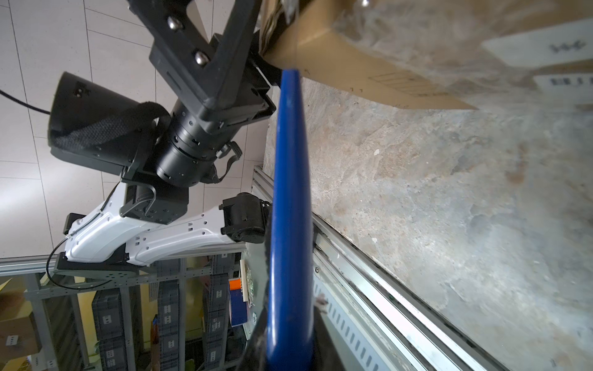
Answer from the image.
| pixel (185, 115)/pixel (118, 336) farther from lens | pixel (118, 336) |
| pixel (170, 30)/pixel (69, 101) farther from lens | pixel (69, 101) |
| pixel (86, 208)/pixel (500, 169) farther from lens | pixel (86, 208) |
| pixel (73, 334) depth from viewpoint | 1918 mm |
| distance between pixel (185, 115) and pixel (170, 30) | 74 mm |
